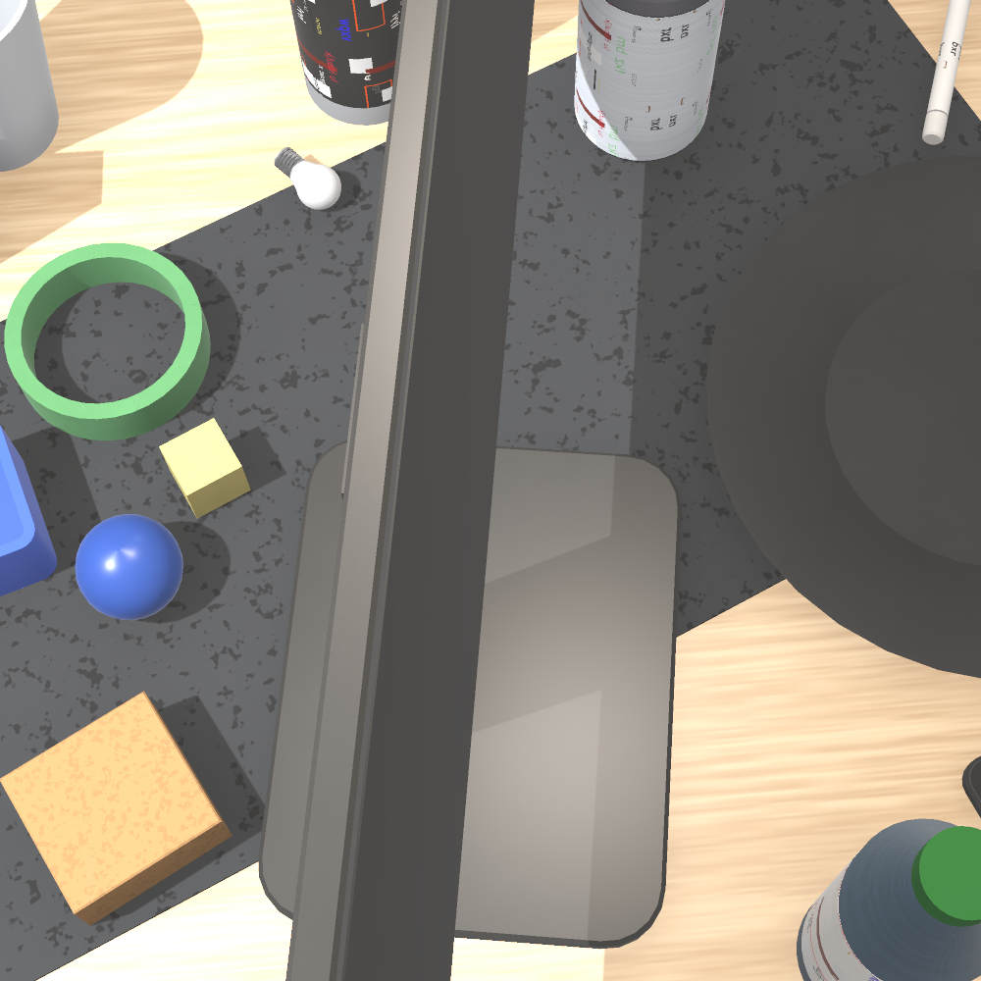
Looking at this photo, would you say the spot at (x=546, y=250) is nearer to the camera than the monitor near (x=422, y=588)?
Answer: no
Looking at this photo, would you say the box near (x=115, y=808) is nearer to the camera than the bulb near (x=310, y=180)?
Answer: yes
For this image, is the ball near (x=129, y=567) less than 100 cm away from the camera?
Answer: yes
